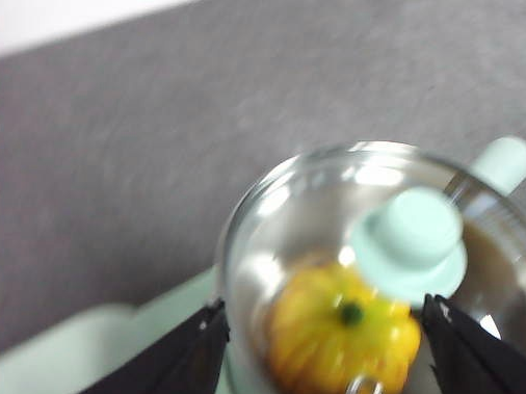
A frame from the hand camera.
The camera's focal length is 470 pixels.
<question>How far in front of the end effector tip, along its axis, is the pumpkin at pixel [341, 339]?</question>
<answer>77 mm.</answer>
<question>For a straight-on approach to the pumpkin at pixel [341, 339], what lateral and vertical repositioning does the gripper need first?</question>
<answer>5 mm right; 67 mm down.</answer>
